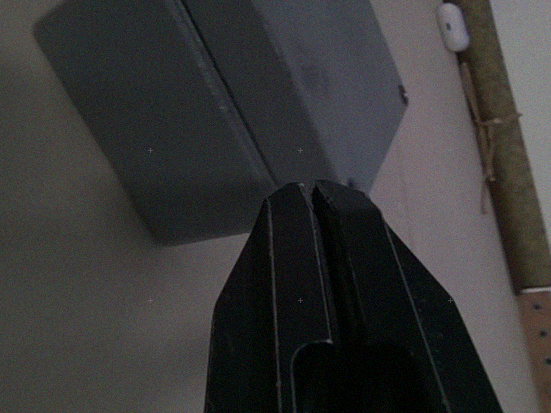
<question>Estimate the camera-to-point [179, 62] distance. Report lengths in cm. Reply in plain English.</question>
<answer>It's roughly 10.2 cm from the lens.</answer>
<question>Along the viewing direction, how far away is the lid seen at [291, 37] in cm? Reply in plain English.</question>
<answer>Around 10.5 cm.</answer>
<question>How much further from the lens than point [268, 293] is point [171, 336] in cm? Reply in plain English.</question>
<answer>Point [171, 336] is farther by 5.7 cm.</answer>
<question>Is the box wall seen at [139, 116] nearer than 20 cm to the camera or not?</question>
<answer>yes</answer>
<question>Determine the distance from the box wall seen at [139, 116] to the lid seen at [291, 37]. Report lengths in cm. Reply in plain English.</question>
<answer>~3.6 cm</answer>
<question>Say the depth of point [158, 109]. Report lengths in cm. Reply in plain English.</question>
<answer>Around 10.9 cm.</answer>
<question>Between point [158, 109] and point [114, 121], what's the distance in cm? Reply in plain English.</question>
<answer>Roughly 1.2 cm in a straight line.</answer>
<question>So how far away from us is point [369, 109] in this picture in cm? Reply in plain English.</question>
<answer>It's about 13.5 cm away.</answer>
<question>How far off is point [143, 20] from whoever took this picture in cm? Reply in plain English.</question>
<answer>Roughly 9.9 cm.</answer>
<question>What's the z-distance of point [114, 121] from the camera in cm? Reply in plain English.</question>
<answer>Close to 11.3 cm.</answer>
